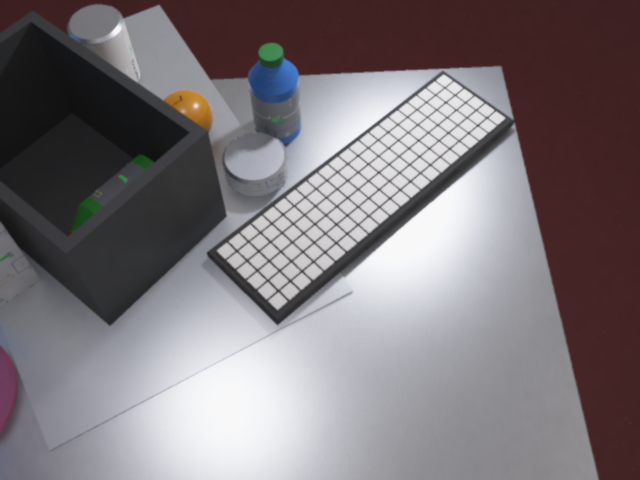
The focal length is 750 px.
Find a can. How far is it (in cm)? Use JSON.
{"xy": [255, 164], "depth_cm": 96.2}
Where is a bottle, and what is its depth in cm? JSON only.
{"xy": [275, 94], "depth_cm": 94.1}
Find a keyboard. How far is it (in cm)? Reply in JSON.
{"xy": [357, 195], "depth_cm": 95.6}
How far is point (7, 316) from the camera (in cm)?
89.4
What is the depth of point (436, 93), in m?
1.044
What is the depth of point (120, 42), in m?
1.002
